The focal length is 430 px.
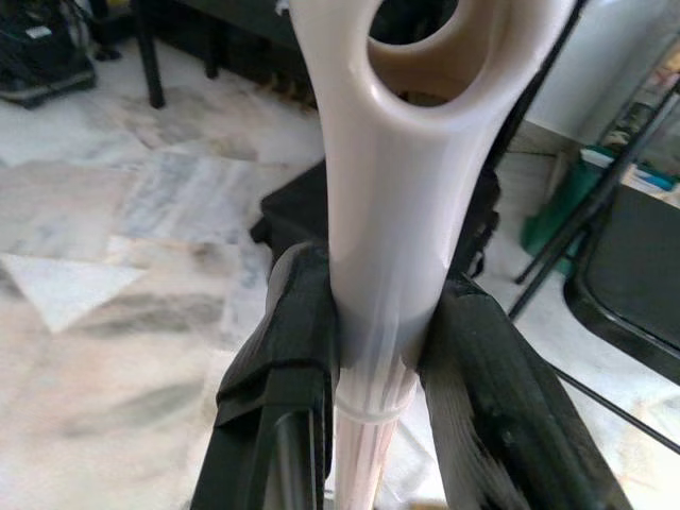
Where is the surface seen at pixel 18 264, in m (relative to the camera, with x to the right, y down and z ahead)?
(-0.671, 0.018, 0.901)

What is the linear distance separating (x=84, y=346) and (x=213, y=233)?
1.169 feet

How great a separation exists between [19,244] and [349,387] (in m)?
1.081

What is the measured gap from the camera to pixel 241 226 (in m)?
1.054

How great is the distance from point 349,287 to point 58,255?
3.426 feet

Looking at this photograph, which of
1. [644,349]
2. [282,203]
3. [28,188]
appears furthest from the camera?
[28,188]

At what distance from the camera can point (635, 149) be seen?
0.695 meters

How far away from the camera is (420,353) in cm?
8.7

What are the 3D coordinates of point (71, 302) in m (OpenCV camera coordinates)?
(-0.540, 0.094, 0.867)

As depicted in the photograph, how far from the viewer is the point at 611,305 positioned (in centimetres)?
56.0

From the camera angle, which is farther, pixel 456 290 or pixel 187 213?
pixel 187 213

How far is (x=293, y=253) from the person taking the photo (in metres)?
0.094

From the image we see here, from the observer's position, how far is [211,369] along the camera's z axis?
32.51 inches

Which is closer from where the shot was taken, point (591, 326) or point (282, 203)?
point (591, 326)

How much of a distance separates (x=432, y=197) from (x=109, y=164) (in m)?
1.249

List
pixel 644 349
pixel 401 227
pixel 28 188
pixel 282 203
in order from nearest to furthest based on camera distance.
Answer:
1. pixel 401 227
2. pixel 644 349
3. pixel 282 203
4. pixel 28 188

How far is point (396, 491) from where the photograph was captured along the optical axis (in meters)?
0.729

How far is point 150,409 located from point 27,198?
2.013 feet

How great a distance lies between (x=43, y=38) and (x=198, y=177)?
0.536 metres

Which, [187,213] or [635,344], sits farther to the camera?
[187,213]

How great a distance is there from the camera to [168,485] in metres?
0.698

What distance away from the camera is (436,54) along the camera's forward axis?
6.2cm

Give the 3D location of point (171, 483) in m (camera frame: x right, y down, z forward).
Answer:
(-0.275, 0.368, 0.699)
